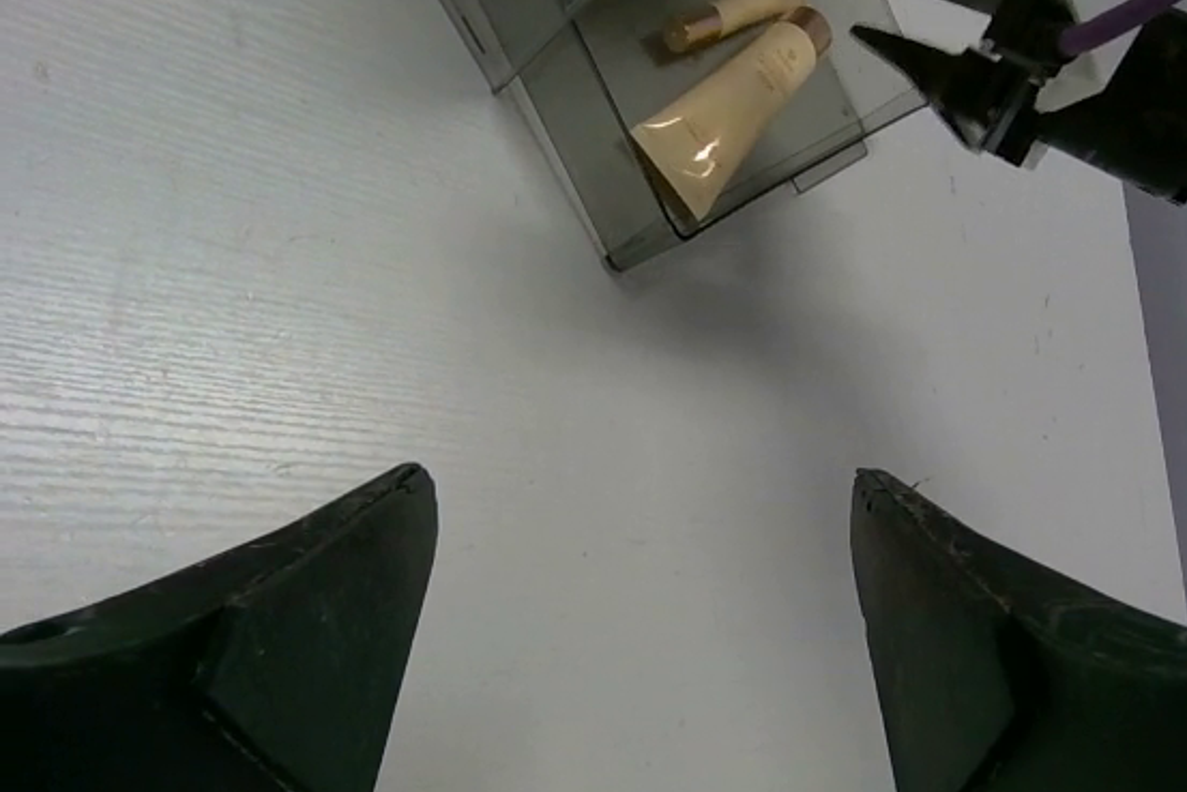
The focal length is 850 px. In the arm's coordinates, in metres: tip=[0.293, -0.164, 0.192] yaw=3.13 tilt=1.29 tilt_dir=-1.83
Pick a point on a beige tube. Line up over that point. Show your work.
Beige tube: pixel (724, 104)
Where the gripper would land: (313, 566)
Error right in the image: about 0.155 m
Error up in the image: about 0.232 m
Image right, in the arm's axes = (cos(yaw), sin(yaw)) = (cos(3.13), sin(3.13)) = (-1.000, 0.012)
Image up, in the arm's axes = (-sin(yaw), cos(yaw)) = (-0.012, -1.000)
Move = error right * image right + error up * image up = 0.155 * (-1.000, 0.012) + 0.232 * (-0.012, -1.000) = (-0.158, -0.230) m
Target = tip + move = (0.293, -0.164) + (-0.158, -0.230) = (0.135, -0.394) m
Distance to move = sqrt((-0.158)^2 + (-0.230)^2) = 0.279 m
Already lined up (within 0.02 m)? 0.279 >= 0.02, so no
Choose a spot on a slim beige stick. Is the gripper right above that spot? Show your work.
Slim beige stick: pixel (724, 13)
Where the gripper would land: (313, 566)
Error right in the image: about 0.157 m
Error up in the image: about 0.287 m
Image right, in the arm's axes = (cos(yaw), sin(yaw)) = (cos(3.13), sin(3.13)) = (-1.000, 0.012)
Image up, in the arm's axes = (-sin(yaw), cos(yaw)) = (-0.012, -1.000)
Move = error right * image right + error up * image up = 0.157 * (-1.000, 0.012) + 0.287 * (-0.012, -1.000) = (-0.160, -0.285) m
Target = tip + move = (0.293, -0.164) + (-0.160, -0.285) = (0.133, -0.449) m
Distance to move = sqrt((-0.160)^2 + (-0.285)^2) = 0.327 m
Lined up (within 0.02 m)? 0.327 >= 0.02, so no
